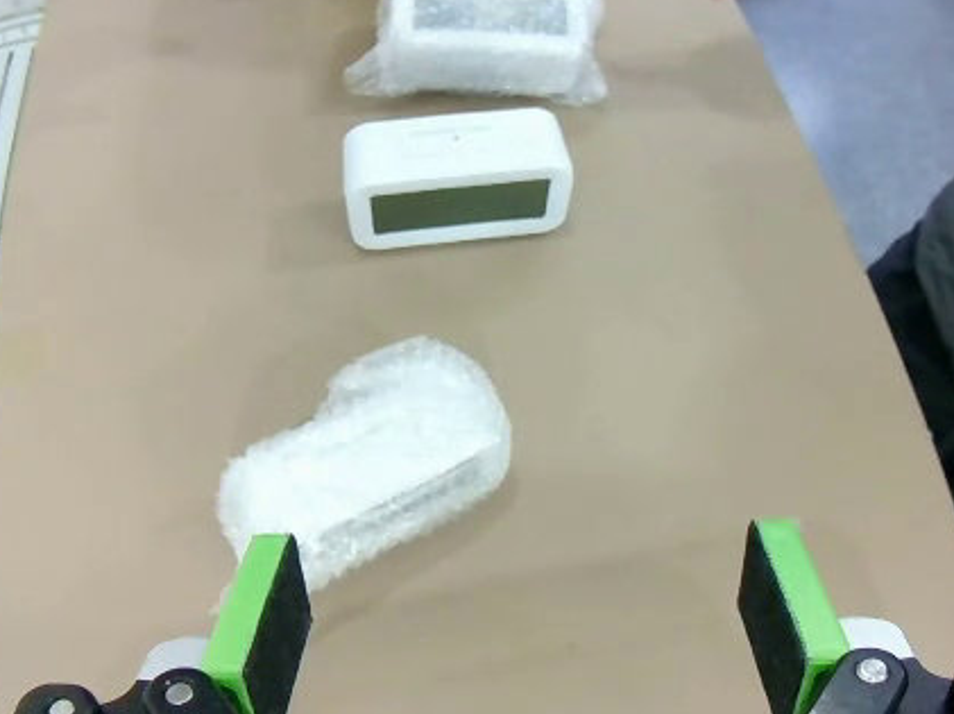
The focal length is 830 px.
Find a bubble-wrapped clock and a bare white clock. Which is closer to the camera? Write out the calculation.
Bubble-wrapped clock: pixel (477, 32), depth ≈ 54.3 cm
Bare white clock: pixel (458, 177), depth ≈ 47.0 cm
Depths: 47.0 < 54.3
Closer: bare white clock
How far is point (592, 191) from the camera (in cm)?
55.6
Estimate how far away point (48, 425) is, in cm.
45.1
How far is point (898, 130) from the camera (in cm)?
182.8
